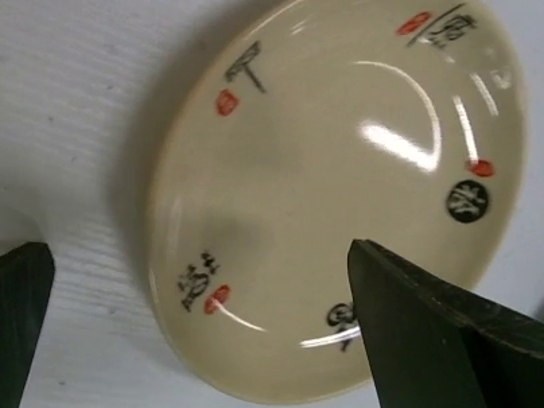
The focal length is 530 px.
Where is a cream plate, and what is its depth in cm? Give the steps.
Location: (361, 115)
Edges: (164, 332), (501, 30)
Apparent size = sqrt((501 - 164)^2 + (332 - 30)^2) = 453 px
Physical size: about 14.9 cm
Depth = focal length * physical size / apparent size = 530 * 14.9 / 453 = 17.4 cm
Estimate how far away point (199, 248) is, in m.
0.170
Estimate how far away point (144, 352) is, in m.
0.179
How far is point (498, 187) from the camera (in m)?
0.205
